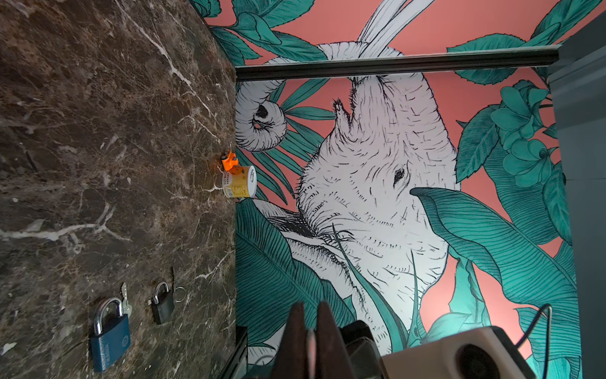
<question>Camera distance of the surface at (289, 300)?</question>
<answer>Around 718 mm.</answer>
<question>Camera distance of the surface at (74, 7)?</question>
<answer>Around 231 mm.</answer>
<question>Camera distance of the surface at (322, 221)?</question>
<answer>Around 718 mm.</answer>
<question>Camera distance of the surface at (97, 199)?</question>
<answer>Around 257 mm.</answer>
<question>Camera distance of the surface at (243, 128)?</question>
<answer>Around 750 mm.</answer>
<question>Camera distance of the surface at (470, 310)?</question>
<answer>Around 667 mm.</answer>
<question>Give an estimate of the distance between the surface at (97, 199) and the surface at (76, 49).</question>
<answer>Around 142 mm, point to point.</answer>
